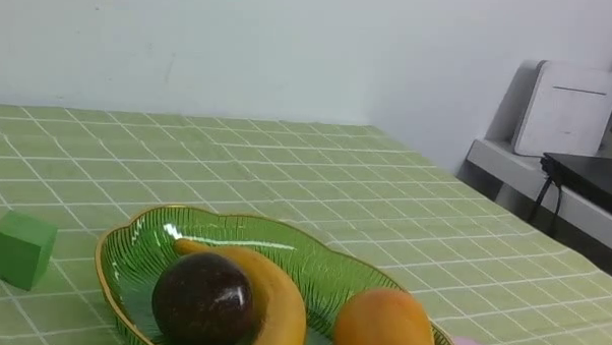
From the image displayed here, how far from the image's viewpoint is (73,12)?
2.951 feet

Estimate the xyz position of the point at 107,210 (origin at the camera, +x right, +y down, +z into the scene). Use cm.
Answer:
(-16.6, 3.1, 75.5)

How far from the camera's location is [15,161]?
2.538ft

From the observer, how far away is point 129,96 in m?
1.00

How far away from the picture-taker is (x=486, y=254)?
102.0 cm

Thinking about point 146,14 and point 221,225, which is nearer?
point 221,225

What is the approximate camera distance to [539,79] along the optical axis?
1.48 m

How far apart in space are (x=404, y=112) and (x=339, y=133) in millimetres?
131

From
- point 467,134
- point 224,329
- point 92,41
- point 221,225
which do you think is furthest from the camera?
point 467,134

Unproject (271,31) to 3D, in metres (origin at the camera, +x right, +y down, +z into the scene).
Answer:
(-0.041, -0.167, 1.095)

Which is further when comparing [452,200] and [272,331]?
[452,200]

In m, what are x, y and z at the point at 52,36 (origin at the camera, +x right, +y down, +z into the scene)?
(-0.251, -0.136, 0.897)

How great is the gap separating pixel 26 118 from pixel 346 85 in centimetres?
48.8

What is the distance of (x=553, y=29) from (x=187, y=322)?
1063 mm

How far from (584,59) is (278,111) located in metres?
0.62

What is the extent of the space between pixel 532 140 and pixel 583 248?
216mm

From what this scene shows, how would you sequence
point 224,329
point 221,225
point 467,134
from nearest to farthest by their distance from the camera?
point 224,329 < point 221,225 < point 467,134

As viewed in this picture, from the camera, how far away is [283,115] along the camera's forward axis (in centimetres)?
118.2

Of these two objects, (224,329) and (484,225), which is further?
(484,225)

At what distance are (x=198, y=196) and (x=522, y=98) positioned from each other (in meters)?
0.79

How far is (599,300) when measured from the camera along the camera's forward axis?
3.274 ft

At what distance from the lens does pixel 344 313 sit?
0.60 m

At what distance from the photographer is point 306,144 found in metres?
1.15
